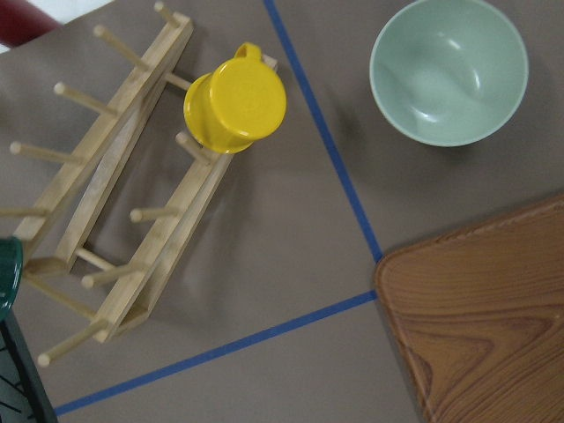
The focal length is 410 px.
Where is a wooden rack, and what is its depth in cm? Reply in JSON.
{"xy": [159, 244], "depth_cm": 36.2}
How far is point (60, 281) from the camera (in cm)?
45.1
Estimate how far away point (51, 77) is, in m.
0.453
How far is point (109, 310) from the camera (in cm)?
34.8
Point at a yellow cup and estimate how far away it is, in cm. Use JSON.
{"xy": [235, 99], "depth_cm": 32.1}
